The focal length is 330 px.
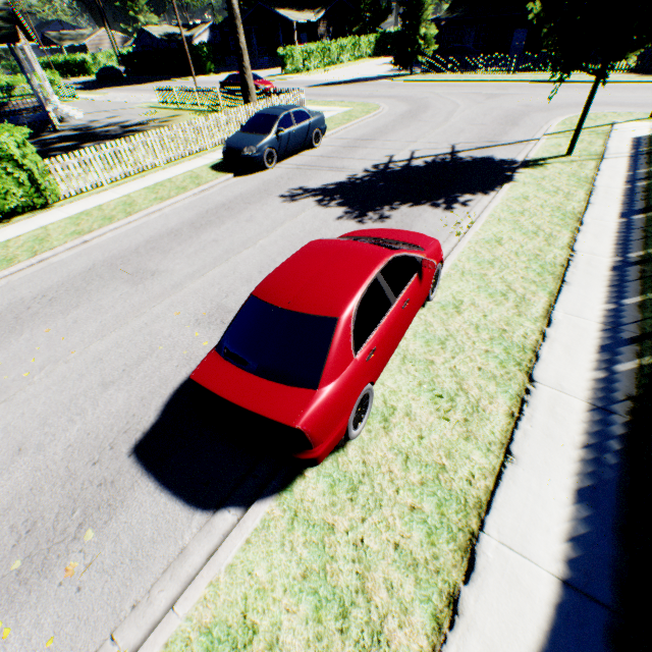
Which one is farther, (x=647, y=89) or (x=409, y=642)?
(x=647, y=89)

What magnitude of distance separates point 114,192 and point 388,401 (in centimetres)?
1248

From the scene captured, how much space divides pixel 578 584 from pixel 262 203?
10.4m

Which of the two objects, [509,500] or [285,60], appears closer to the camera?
[509,500]

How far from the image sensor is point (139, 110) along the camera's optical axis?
25734 mm

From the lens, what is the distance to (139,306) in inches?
262

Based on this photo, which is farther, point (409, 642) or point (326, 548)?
point (326, 548)

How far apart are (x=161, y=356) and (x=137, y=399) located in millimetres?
880

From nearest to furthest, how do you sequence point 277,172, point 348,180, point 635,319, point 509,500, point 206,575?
point 206,575 < point 509,500 < point 635,319 < point 348,180 < point 277,172

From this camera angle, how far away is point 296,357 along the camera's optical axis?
344cm

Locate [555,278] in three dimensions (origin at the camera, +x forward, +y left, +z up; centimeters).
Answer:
(619, -436, 90)

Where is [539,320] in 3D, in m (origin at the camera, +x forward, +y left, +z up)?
(5.41, -3.54, 0.09)

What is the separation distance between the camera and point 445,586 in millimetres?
2984

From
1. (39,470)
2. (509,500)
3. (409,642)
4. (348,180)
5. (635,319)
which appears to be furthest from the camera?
(348,180)

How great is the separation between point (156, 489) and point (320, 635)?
239cm

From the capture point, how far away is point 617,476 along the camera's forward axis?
11.7 ft

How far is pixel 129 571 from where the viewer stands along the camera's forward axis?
334 cm

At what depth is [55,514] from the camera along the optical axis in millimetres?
3785

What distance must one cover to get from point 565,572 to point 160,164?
16906mm

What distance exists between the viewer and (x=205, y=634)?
286 cm

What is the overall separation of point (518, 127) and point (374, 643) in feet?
59.9

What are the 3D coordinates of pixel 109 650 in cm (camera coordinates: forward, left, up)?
(291, 194, -290)

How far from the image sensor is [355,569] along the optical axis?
312 cm
